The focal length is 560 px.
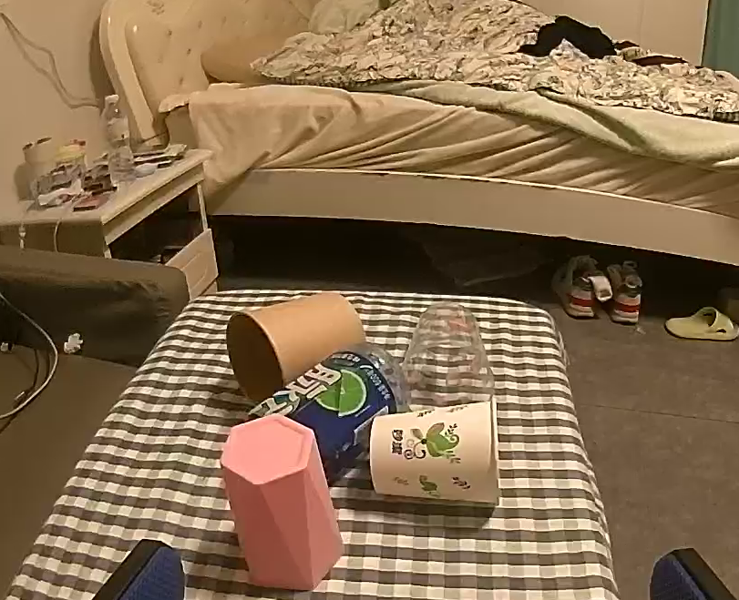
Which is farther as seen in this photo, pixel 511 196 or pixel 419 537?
pixel 511 196

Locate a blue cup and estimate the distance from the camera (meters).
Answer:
(334, 406), 0.363 meters

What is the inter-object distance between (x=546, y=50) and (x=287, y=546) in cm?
174.8

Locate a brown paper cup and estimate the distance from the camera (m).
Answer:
(293, 338), 0.414 m

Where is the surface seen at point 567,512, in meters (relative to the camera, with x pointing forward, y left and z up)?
(0.344, -0.134, -0.142)

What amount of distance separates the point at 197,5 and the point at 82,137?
65.9cm

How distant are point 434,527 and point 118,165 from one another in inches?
46.11

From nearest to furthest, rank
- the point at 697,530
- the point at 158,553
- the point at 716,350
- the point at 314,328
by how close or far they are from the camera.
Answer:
the point at 158,553 < the point at 314,328 < the point at 697,530 < the point at 716,350

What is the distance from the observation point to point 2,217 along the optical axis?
114.1 cm

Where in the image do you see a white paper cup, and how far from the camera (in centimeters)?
(436,452), 33.1 centimeters

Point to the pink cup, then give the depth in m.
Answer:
[282,503], 0.272 m

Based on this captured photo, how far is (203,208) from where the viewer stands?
1508 millimetres

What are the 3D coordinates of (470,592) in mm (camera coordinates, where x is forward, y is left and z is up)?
(297, -59, -172)

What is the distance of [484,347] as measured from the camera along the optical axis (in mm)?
520

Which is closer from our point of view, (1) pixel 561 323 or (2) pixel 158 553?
(2) pixel 158 553

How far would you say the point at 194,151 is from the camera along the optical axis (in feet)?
4.698

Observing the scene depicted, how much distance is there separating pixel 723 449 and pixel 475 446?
1.051m

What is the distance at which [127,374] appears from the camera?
2.762 ft

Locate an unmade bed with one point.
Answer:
[512, 137]

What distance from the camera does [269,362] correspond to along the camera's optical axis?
0.461 m

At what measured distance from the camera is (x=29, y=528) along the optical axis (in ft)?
1.895

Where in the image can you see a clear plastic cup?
(448, 351)

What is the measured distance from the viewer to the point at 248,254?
1.874 meters
